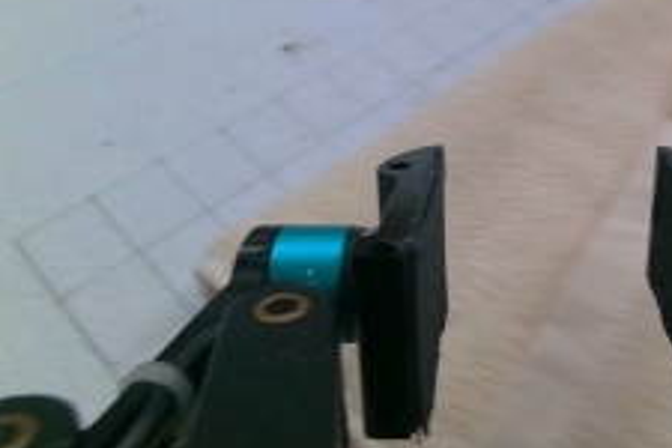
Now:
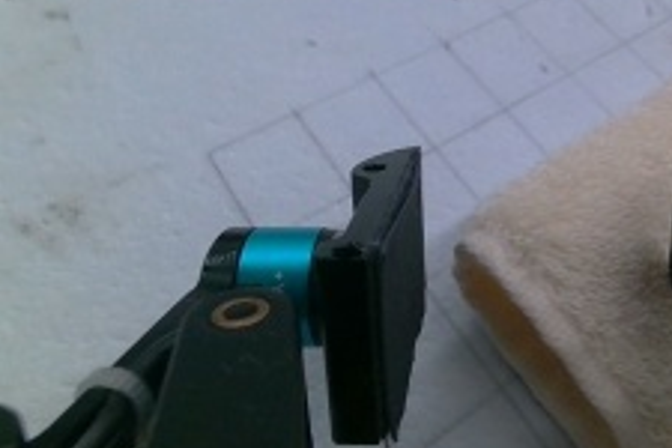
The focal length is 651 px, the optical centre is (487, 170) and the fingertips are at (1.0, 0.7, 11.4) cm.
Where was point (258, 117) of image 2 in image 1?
[59, 206]
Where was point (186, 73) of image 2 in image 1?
out of view
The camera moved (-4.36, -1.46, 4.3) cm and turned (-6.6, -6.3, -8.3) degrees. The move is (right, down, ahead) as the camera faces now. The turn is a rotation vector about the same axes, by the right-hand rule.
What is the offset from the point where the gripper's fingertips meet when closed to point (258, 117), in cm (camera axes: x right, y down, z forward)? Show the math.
In image 1: (59, 206)
Lens distortion: small
Corrected for the turn = (59, 206) rotated by (6.6, 6.3, 8.3) degrees = (157, 78)
Disparity in x = 157 - 258 = -101 px
Pixels from centre = 157 - 487 = -330 px
Depth = (focal length × move right - pixels from centre × move ahead) / disparity = (651 × (-4.36) - (-330) × 4.3) / (-101) = (-2838.36 - (-1419)) / (-101) = -1419.36 / (-101) = 14.1 cm
Right of the camera = (x - centre x) × depth / focal length = (258 - 487) × 14.1 / 651 = -5.0 cm
Down from the camera = (y - centre y) × depth / focal length = (117 - 170) × 14.1 / 651 = -1.1 cm
Offset = (right, down, depth) - fingertips = (-5.0, -1.1, 14.1) - (1.0, 0.7, 11.4) = (-6.0, -1.8, 2.7) cm
Between the fingers? no
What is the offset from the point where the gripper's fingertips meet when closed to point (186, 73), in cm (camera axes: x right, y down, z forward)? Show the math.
In image 1: out of view, so can't triangulate
Depth by eye ≈ 14.2 cm
Right of the camera = (x - centre x) × depth / focal length = (186 - 487) × 14.2 / 651 = -6.6 cm
Down from the camera = (y - centre y) × depth / focal length = (73 - 170) × 14.2 / 651 = -2.1 cm
Offset = (right, down, depth) - fingertips = (-6.6, -2.1, 14.2) - (1.0, 0.7, 11.4) = (-7.6, -2.8, 2.8) cm
Between the fingers? no
